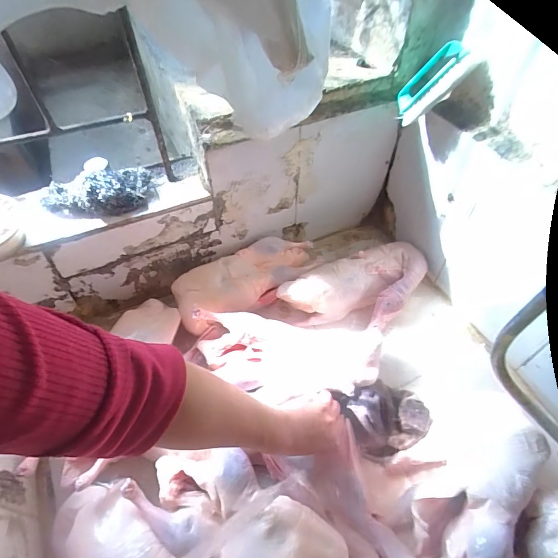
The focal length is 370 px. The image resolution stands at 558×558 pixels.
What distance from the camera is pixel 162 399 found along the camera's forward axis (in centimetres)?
28.0

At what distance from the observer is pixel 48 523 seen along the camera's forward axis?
480 millimetres

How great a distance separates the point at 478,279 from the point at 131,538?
2.103 feet

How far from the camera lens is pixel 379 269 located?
676 mm

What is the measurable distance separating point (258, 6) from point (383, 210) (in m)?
0.613

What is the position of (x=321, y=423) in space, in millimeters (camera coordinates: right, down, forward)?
(54, 182, 473)

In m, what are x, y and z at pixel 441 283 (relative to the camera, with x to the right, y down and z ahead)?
(0.311, 0.009, 0.715)

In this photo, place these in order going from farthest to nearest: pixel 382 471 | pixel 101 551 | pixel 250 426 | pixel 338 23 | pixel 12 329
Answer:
pixel 338 23, pixel 382 471, pixel 101 551, pixel 250 426, pixel 12 329

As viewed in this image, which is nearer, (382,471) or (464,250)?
(382,471)

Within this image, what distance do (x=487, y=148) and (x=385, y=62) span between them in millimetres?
223

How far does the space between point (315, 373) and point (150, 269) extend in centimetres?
31.9

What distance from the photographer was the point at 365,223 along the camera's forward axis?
0.826 metres

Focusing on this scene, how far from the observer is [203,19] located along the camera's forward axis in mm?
251

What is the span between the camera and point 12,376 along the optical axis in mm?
186

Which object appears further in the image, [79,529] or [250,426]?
[79,529]

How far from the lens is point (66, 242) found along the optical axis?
0.512 m

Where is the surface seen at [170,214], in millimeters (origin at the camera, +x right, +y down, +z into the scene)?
(-164, -97, 563)

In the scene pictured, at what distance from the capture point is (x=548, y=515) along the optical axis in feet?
1.490

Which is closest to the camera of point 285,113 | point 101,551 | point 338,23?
point 285,113

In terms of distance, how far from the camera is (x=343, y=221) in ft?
2.614

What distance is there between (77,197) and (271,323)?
334 mm

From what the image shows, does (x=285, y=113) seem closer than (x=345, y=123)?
Yes

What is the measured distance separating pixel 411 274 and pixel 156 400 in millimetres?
550
